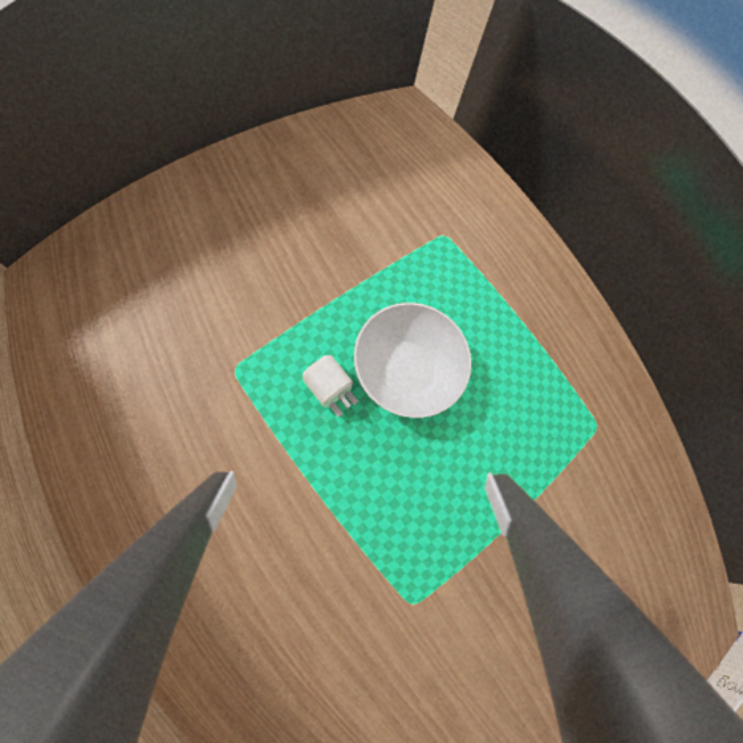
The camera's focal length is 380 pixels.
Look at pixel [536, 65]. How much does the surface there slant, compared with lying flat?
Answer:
90°
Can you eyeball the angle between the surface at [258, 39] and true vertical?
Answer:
0°
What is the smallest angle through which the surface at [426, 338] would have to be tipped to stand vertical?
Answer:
51°
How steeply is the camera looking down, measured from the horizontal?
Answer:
74°
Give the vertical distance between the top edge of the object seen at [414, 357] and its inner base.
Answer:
4.0 cm
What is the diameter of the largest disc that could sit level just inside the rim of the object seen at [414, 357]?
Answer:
12.7 cm
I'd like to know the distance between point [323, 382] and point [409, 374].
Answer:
10.8 cm
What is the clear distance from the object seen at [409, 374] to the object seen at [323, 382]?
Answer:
0.9 cm
